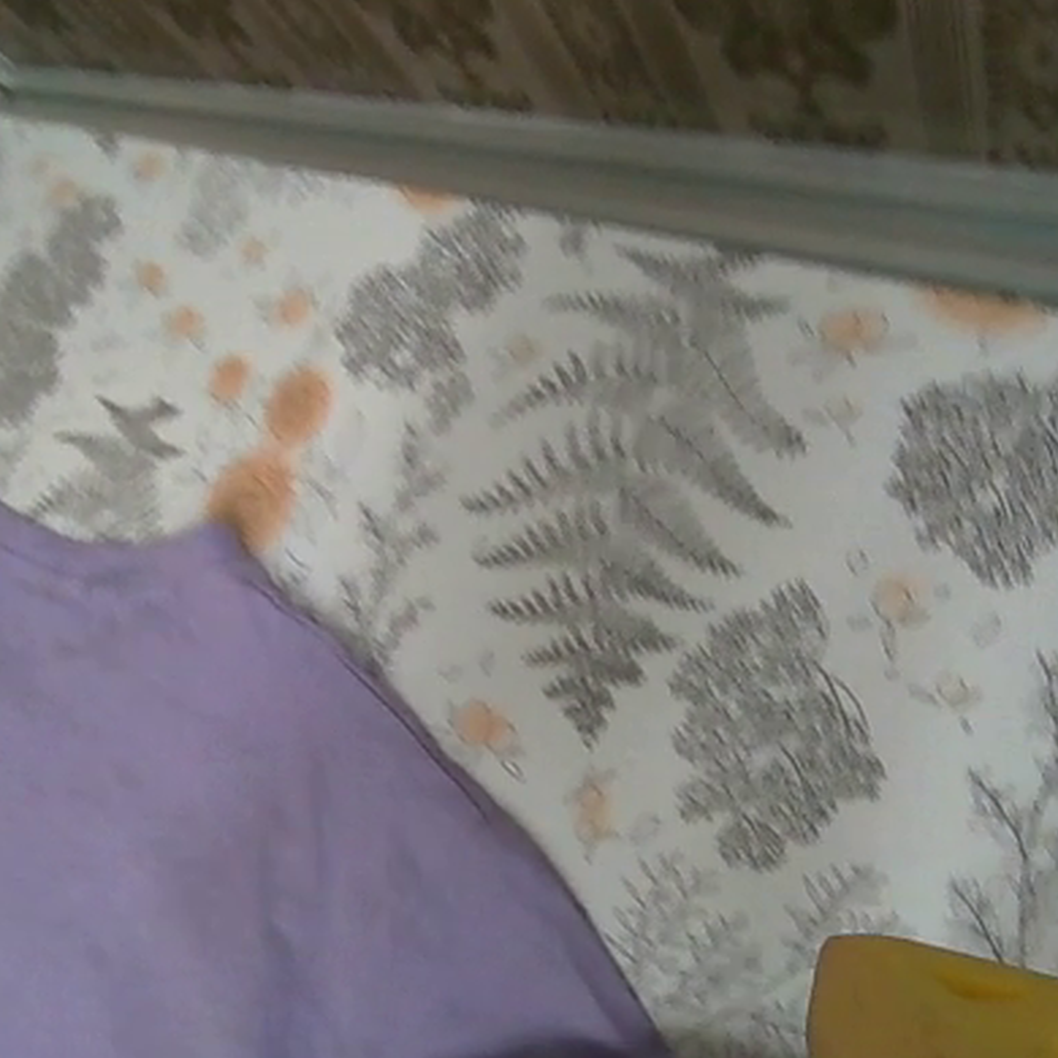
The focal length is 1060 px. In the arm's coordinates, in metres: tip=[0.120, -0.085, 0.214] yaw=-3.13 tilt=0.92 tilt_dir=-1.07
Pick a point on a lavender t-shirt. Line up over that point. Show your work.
Lavender t-shirt: pixel (297, 996)
Spot straight below the gripper: (823, 965)
Error right in the picture ≈ -0.155 m
Error up in the picture ≈ -0.007 m
Picture right, in the arm's axes = (cos(yaw), sin(yaw)) = (cos(-3.13), sin(-3.13)) = (-1.000, -0.012)
Picture up, in the arm's axes = (-sin(yaw), cos(yaw)) = (0.012, -1.000)
Move = error right * picture right + error up * picture up = -0.155 * (-1.000, -0.012) + (-0.007) * (0.012, -1.000) = (0.155, 0.009) m
New position = tip + move = (0.120, -0.085) + (0.155, 0.009) = (0.275, -0.076) m
Distance to move = sqrt(0.155^2 + 0.009^2) = 0.155 m
Lined up already (within 0.02 m)? 0.155 >= 0.02, so no
